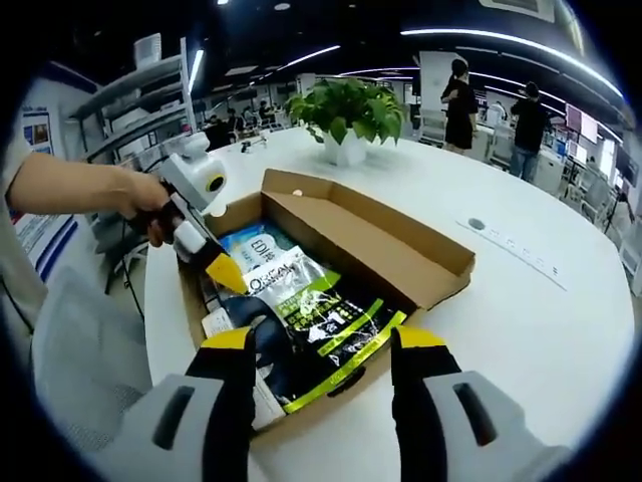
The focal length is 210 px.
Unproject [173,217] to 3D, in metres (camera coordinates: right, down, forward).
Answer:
(-0.159, -0.022, 0.185)

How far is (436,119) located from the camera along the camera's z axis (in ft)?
8.008

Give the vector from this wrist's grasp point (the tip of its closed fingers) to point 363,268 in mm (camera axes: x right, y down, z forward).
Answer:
(25, -28, 53)

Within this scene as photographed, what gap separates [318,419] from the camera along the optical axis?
0.463 ft

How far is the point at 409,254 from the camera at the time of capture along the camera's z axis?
0.264 metres

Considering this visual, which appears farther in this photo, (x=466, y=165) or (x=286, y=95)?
(x=286, y=95)

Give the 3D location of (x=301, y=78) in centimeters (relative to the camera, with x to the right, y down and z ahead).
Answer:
(-62.2, -488.6, 515.8)

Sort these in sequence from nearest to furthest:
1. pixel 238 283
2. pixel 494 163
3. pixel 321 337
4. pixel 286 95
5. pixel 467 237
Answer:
pixel 321 337
pixel 238 283
pixel 467 237
pixel 494 163
pixel 286 95

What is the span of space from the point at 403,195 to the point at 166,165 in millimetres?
468

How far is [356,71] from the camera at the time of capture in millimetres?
4822

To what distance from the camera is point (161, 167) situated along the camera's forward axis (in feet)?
0.624

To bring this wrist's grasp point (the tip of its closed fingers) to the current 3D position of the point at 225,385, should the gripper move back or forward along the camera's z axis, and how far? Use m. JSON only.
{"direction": "back", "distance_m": 0.071}

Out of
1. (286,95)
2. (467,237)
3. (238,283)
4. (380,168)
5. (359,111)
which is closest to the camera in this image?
(238,283)

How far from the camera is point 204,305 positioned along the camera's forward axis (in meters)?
0.221

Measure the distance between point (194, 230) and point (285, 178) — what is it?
0.203 m

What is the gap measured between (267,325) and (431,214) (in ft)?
1.229

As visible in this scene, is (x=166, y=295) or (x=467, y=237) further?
(x=467, y=237)

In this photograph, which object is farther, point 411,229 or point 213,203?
point 213,203

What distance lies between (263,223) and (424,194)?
37.8 centimetres

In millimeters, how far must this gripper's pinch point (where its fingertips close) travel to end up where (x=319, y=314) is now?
47

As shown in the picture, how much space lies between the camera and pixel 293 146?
3.308 feet

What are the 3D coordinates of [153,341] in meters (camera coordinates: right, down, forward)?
(-0.239, 0.149, 0.202)

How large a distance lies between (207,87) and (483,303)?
711.3 centimetres

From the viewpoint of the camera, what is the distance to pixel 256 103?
536.5cm

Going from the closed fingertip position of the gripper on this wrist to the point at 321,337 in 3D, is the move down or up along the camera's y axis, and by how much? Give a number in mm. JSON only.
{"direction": "down", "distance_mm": 23}

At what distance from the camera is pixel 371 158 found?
2.353 feet

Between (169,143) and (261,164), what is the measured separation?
171.1 cm
